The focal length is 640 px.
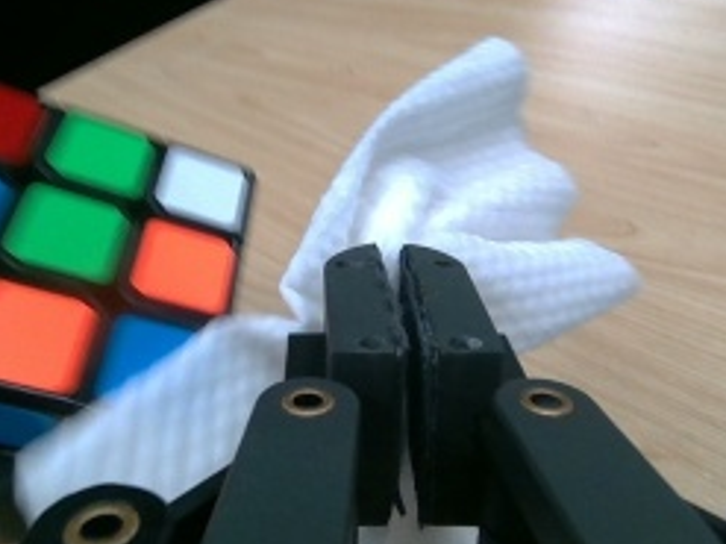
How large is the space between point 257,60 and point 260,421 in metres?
0.42

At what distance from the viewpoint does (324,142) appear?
35.4 cm

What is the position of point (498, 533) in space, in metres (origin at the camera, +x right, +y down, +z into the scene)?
(0.015, 0.029, 0.071)

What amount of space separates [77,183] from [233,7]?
18.91 inches

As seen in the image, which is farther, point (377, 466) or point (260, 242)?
point (260, 242)

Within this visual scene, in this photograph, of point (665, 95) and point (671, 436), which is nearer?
point (671, 436)

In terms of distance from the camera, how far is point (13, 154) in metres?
0.10

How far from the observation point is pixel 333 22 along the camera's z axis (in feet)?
1.58

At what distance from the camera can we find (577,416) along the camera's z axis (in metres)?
0.07

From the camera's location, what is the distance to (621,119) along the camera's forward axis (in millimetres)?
328

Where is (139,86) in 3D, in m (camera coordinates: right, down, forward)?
(-0.161, -0.133, 0.450)

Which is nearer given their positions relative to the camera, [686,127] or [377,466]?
[377,466]

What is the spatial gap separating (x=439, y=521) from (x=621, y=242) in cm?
21.4

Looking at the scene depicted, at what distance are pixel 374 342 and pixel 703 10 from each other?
424 millimetres

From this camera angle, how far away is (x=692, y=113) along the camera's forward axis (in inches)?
12.71

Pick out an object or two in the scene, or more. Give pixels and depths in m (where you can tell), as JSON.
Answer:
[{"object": "cube", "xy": [22, 263], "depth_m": 0.097}, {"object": "wipe", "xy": [451, 189]}]

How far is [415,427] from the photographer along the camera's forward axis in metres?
0.08

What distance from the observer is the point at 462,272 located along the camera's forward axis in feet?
0.31
